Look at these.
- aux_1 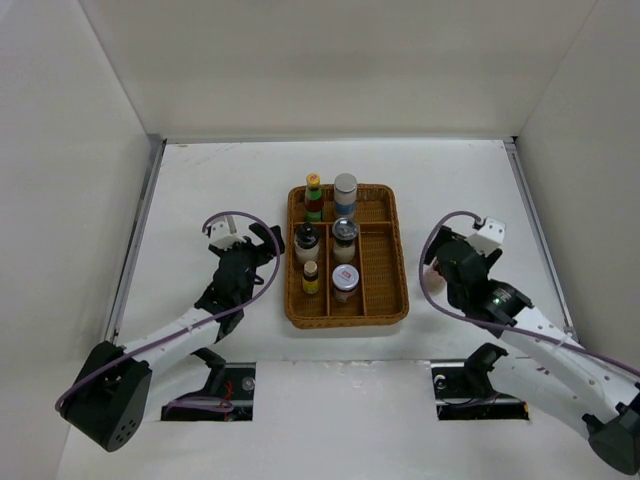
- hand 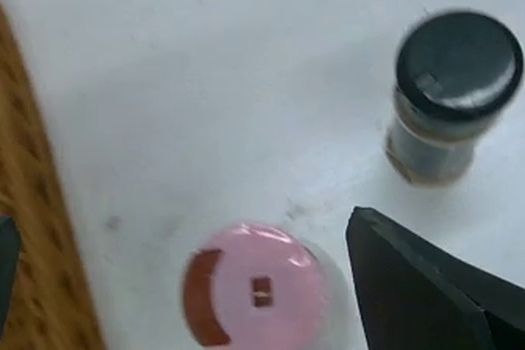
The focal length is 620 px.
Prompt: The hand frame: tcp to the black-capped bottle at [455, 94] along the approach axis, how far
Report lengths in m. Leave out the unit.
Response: 0.060

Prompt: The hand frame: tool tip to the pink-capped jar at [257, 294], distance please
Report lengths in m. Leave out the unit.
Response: 0.061

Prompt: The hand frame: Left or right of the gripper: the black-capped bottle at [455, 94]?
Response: right

